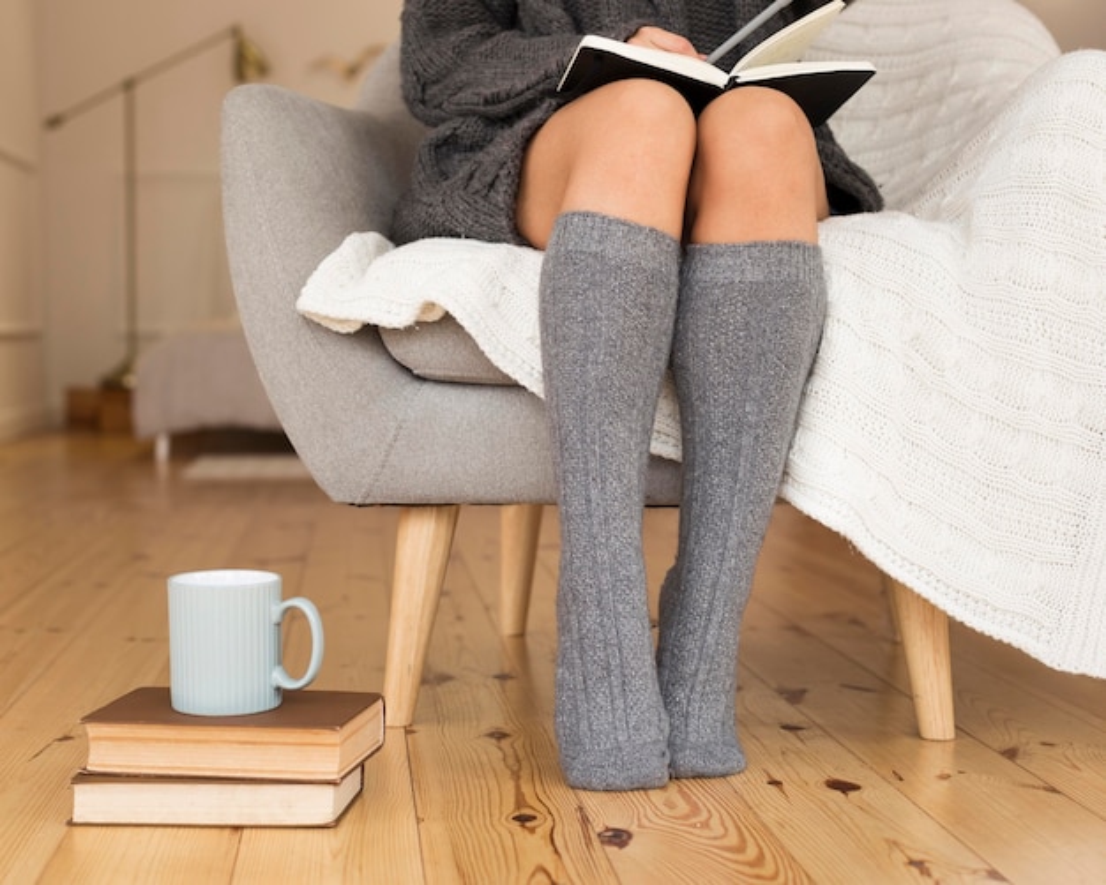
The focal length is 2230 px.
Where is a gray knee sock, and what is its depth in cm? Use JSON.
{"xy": [605, 488], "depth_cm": 157.0}
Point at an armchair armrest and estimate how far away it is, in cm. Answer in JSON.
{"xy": [280, 251], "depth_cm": 179.7}
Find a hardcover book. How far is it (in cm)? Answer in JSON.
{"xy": [235, 737], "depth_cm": 148.4}
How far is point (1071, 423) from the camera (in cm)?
171.2
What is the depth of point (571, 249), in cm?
157.7
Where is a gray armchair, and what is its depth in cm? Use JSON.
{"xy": [398, 401], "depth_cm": 177.1}
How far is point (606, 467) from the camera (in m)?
1.573
